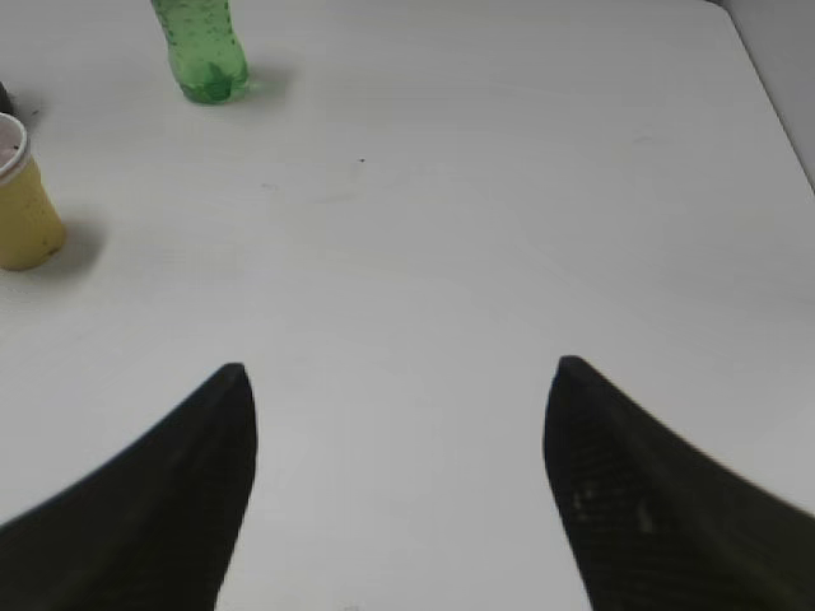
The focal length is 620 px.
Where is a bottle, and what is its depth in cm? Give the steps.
Location: (208, 63)
Edges: (170, 56), (236, 37)
Apparent size = √((236 - 170)² + (56 - 37)²) = 69 px
Physical size ≈ 5.2 cm
Distance from the camera = focal length · physical size / apparent size = 620 · 5.2 / 69 = 46.7 cm
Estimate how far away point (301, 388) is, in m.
0.364
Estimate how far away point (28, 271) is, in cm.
41.6
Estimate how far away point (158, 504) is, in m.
0.075
